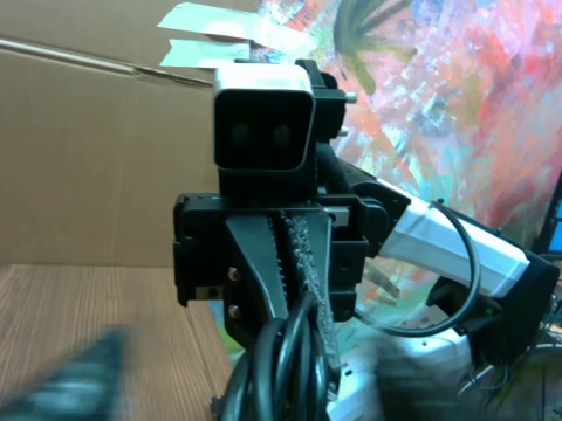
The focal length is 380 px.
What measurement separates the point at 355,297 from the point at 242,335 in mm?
67

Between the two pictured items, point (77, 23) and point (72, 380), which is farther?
point (77, 23)

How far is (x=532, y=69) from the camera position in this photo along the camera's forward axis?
112.4cm

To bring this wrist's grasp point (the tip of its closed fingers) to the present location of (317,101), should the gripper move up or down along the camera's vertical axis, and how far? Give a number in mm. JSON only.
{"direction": "up", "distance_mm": 80}

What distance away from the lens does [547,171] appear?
4.381 feet

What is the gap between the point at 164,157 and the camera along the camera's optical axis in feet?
2.63

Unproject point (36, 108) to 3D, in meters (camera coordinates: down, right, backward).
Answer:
(-0.190, -0.452, -0.669)

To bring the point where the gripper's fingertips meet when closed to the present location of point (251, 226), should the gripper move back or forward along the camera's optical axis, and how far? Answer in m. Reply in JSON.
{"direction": "forward", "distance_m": 0.079}

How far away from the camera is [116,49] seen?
0.69 m

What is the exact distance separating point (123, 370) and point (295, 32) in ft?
2.42

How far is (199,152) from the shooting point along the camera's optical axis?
0.83m

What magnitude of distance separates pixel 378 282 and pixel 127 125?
35.12 inches

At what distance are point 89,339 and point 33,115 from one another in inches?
16.67

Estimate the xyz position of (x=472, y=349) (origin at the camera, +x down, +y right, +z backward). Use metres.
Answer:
(0.150, 0.206, -0.423)

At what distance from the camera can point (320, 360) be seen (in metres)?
0.12

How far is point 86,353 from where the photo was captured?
7.2 centimetres

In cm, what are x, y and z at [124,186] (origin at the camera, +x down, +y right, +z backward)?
(-5.1, -33.5, -79.2)

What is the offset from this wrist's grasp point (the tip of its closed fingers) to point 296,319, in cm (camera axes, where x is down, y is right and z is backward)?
(0.2, 1.3, -2.9)

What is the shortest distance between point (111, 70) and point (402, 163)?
0.78 metres

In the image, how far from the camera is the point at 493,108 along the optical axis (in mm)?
1131

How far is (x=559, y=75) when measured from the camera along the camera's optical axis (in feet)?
3.84

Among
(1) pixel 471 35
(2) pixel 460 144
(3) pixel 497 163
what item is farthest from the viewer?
(3) pixel 497 163

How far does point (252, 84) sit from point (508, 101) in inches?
48.08

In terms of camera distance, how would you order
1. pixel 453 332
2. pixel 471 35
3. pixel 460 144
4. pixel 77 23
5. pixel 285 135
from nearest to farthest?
pixel 285 135
pixel 453 332
pixel 77 23
pixel 471 35
pixel 460 144

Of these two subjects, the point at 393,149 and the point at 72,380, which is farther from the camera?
the point at 393,149

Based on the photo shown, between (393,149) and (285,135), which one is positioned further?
(393,149)

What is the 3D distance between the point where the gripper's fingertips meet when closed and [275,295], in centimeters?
5.3
